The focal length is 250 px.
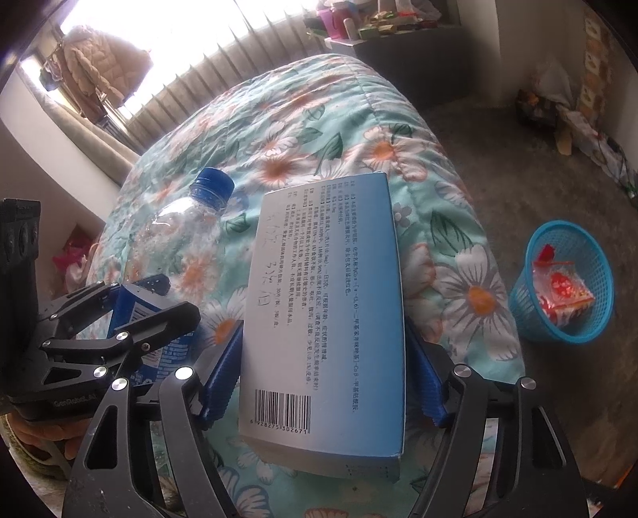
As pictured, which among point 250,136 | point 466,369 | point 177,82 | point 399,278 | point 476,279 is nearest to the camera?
point 466,369

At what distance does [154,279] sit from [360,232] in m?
0.16

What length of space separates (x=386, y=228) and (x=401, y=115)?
0.15m

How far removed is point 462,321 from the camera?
0.354ft

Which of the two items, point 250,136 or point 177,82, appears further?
point 177,82

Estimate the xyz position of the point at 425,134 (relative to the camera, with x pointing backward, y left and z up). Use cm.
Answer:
(-17.6, -8.5, 10.9)

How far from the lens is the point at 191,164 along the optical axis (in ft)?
0.94

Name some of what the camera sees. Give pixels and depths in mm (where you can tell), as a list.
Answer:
- flat white-and-blue printed cardboard box (326, 318): 95 mm
- blue plastic mesh basket (530, 318)

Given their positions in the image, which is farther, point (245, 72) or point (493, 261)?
point (245, 72)

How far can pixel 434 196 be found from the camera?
13.7cm

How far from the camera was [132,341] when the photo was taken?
8.5 centimetres

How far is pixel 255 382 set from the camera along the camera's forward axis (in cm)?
9.1

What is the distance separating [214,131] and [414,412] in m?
0.37

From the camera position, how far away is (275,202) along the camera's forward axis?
0.13 m

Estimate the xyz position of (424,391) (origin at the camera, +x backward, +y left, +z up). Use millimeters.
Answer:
(-78, -37, -49)

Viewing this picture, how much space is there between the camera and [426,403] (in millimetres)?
74

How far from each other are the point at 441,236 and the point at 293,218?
0.08m

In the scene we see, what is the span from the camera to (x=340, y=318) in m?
0.09
